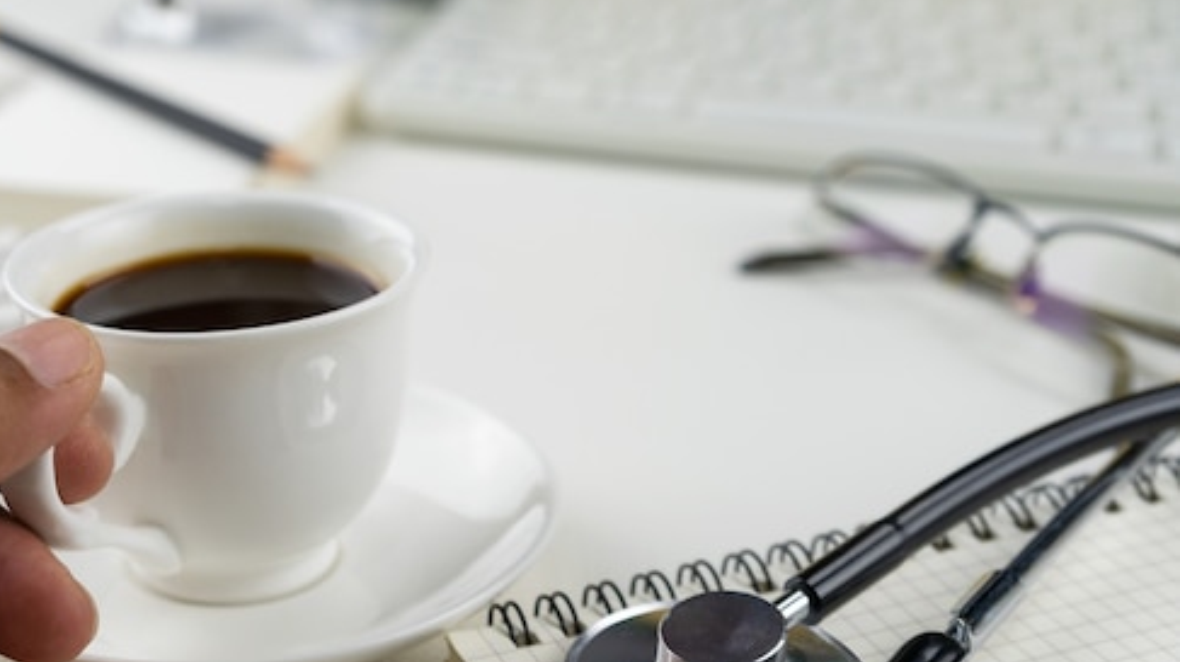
<question>Along the viewing direction, how far away is the white ceramic coffee cup at pixel (228, 396)? Tell me briefly.</question>
<answer>It's roughly 0.48 m from the lens.</answer>
<question>Wider than 0.18 m? I mean the white ceramic coffee cup at pixel (228, 396). Yes or no?</question>
<answer>no</answer>
